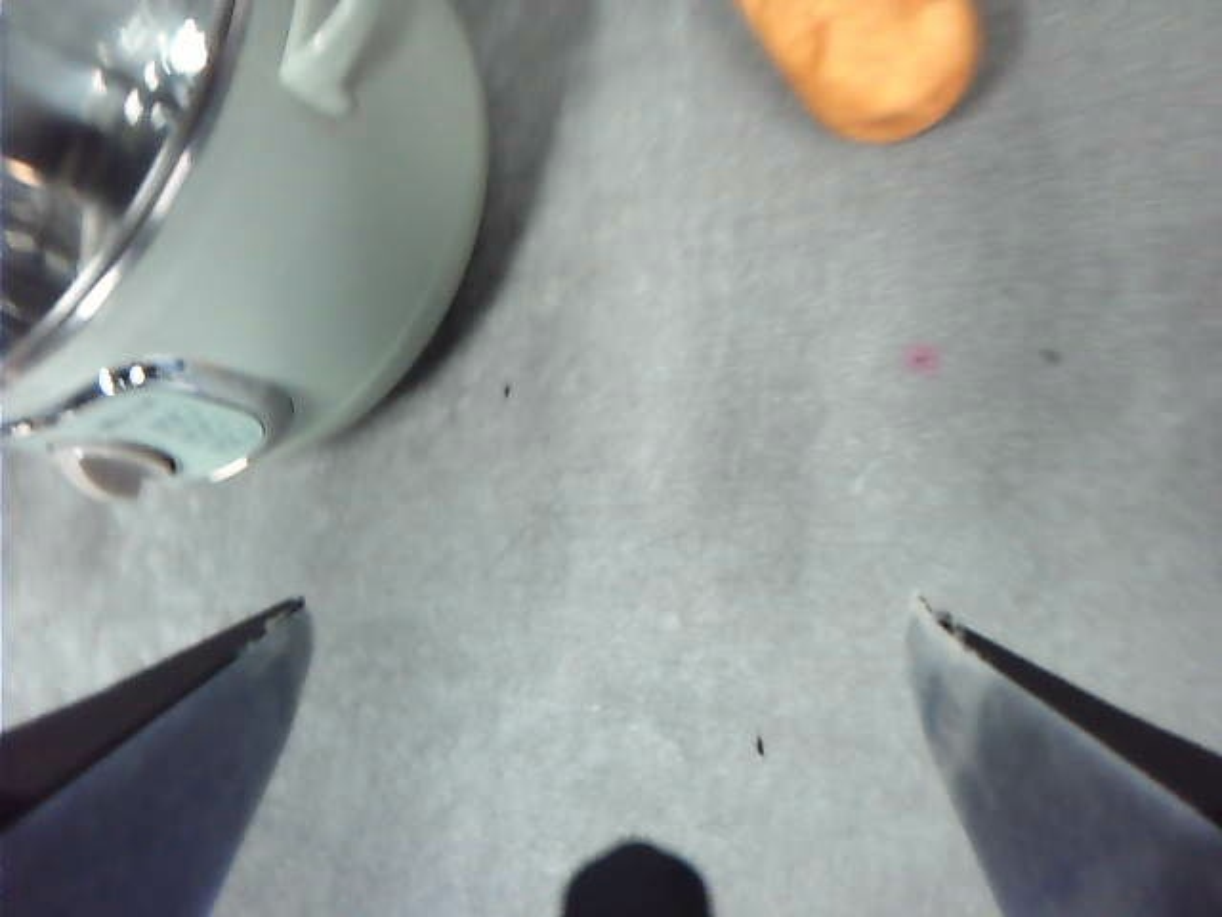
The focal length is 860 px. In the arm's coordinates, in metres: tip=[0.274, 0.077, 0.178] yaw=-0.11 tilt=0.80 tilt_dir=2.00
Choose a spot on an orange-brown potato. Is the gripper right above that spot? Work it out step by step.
Orange-brown potato: pixel (881, 67)
Going straight down, the gripper lands at: (875, 695)
Offset right in the picture ~ 0.026 m
Offset up in the picture ~ 0.179 m
Picture right, in the arm's axes = (cos(yaw), sin(yaw)) = (cos(-0.11), sin(-0.11)) = (0.994, -0.110)
Picture up, in the arm's axes = (-sin(yaw), cos(yaw)) = (0.110, 0.994)
Move = offset right * picture right + offset up * picture up = 0.026 * (0.994, -0.110) + 0.179 * (0.110, 0.994) = (0.046, 0.175) m
New position = tip + move = (0.274, 0.077) + (0.046, 0.175) = (0.320, 0.252) m
Length of the move = sqrt(0.046**2 + 0.175**2) = 0.181 m
Lined up (within 0.02 m)? 0.181 >= 0.02, so no
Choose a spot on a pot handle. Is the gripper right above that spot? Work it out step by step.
Pot handle: pixel (319, 52)
Going straight down, the gripper lands at: (875, 695)
Offset right in the picture ~ -0.119 m
Offset up in the picture ~ 0.177 m
Picture right, in the arm's axes = (cos(yaw), sin(yaw)) = (cos(-0.11), sin(-0.11)) = (0.994, -0.110)
Picture up, in the arm's axes = (-sin(yaw), cos(yaw)) = (0.110, 0.994)
Move = offset right * picture right + offset up * picture up = -0.119 * (0.994, -0.110) + 0.177 * (0.110, 0.994) = (-0.099, 0.189) m
New position = tip + move = (0.274, 0.077) + (-0.099, 0.189) = (0.175, 0.266) m
Length of the move = sqrt((-0.099)**2 + 0.189**2) = 0.213 m
Lined up (within 0.02 m)? 0.213 >= 0.02, so no
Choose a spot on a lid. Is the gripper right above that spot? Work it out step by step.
Lid: pixel (107, 77)
Going straight down, the gripper lands at: (875, 695)
Offset right in the picture ~ -0.294 m
Offset up in the picture ~ 0.261 m
Picture right, in the arm's axes = (cos(yaw), sin(yaw)) = (cos(-0.11), sin(-0.11)) = (0.994, -0.110)
Picture up, in the arm's axes = (-sin(yaw), cos(yaw)) = (0.110, 0.994)
Move = offset right * picture right + offset up * picture up = -0.294 * (0.994, -0.110) + 0.261 * (0.110, 0.994) = (-0.264, 0.292) m
New position = tip + move = (0.274, 0.077) + (-0.264, 0.292) = (0.010, 0.369) m
Length of the move = sqrt((-0.264)**2 + 0.292**2) = 0.394 m
Lined up (within 0.02 m)? 0.394 >= 0.02, so no
